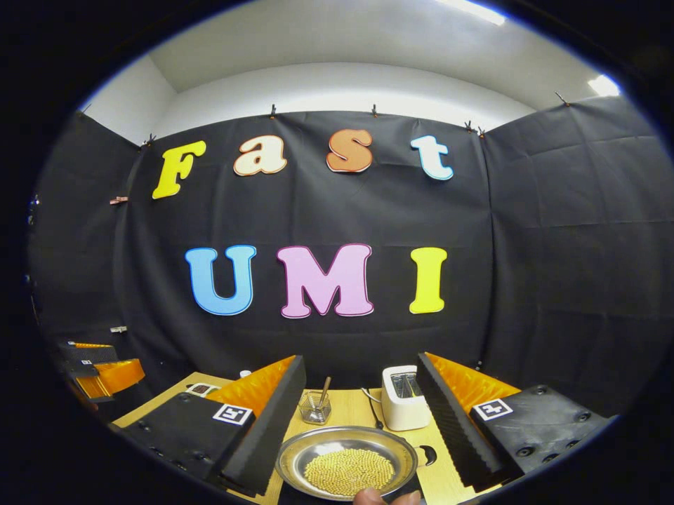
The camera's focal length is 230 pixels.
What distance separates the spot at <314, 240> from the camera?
898 millimeters
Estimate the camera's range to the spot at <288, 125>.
972 millimeters
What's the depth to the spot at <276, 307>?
858 millimeters
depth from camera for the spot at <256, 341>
836 millimeters
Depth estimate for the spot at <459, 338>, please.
858 millimeters
